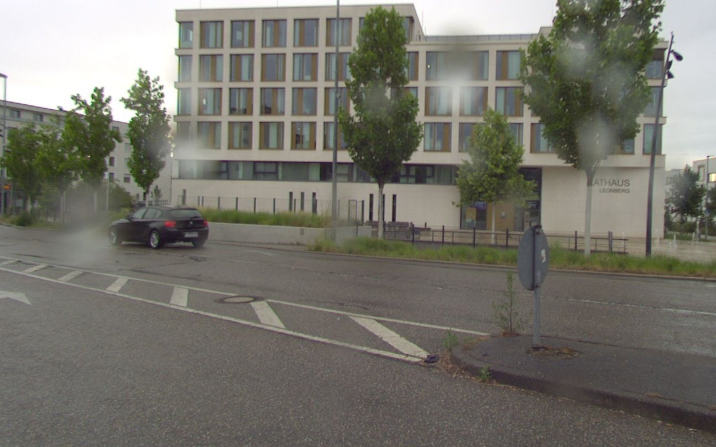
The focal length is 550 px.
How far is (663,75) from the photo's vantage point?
801 inches

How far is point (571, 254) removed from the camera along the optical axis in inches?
563

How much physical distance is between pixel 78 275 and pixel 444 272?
8.11m

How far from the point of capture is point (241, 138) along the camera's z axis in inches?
2176

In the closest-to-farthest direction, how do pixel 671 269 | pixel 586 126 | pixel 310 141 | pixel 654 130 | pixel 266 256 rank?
pixel 671 269, pixel 586 126, pixel 266 256, pixel 654 130, pixel 310 141

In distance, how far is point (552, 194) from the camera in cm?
5050

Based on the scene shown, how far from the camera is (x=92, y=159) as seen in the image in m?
30.1

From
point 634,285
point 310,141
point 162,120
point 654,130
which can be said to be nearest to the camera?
point 634,285

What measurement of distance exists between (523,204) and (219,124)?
120ft

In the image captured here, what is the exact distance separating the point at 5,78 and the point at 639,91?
137 ft

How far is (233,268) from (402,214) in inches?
1573

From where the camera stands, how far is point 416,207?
52.8 m

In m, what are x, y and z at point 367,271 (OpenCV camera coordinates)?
(0.24, 1.07, 12.81)

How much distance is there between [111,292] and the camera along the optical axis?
1004cm

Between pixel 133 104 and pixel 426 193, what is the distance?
31.8 m

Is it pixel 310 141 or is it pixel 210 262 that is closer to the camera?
pixel 210 262

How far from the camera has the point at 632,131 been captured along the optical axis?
13815 millimetres

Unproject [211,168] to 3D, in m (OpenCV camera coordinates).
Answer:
(-14.56, -5.39, 56.26)

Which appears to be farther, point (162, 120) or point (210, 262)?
point (162, 120)

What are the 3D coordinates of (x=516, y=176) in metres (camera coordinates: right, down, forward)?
(8.36, -2.40, 28.43)

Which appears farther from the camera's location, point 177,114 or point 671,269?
point 177,114

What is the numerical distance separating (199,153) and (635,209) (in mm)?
41575

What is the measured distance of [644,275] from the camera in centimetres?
1187
